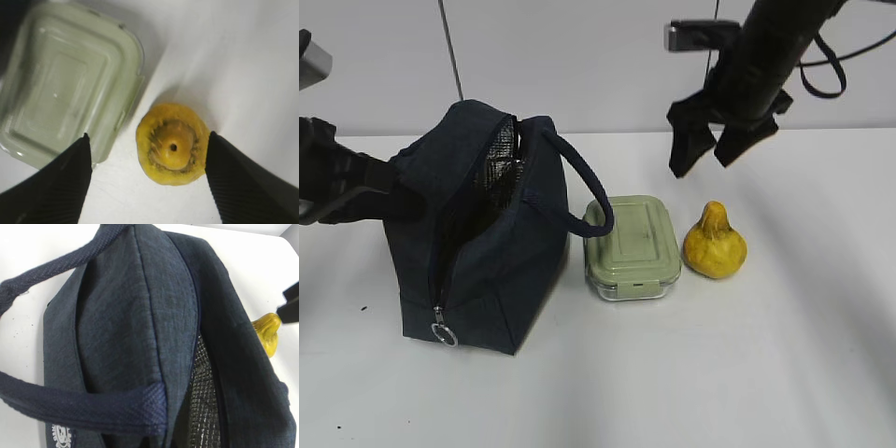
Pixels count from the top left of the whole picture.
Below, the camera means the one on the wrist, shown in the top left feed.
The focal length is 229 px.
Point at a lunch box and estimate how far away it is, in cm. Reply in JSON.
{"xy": [61, 93], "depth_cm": 17.9}
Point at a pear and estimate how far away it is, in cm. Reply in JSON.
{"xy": [172, 142], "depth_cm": 14.9}
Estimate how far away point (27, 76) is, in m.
0.181
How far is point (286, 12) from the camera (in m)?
0.199
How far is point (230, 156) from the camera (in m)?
0.094
